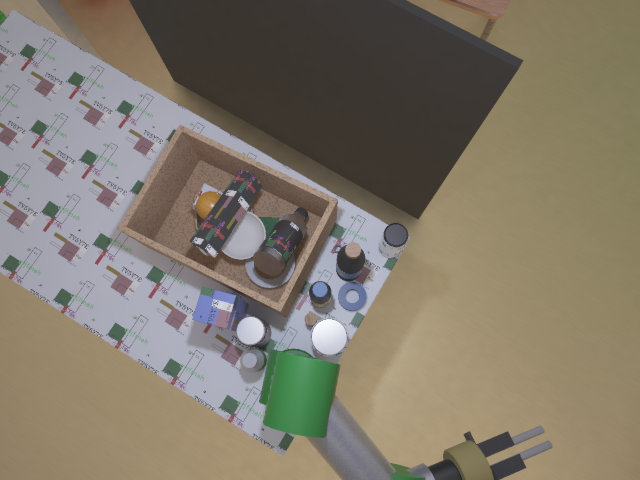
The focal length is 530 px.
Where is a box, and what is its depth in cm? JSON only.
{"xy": [226, 213], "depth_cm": 109.1}
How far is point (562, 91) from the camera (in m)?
2.310
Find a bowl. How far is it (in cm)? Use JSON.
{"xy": [245, 237], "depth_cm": 120.3}
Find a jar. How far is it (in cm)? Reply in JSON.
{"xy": [329, 337], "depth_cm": 112.7}
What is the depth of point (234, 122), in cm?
229.9
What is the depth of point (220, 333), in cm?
122.5
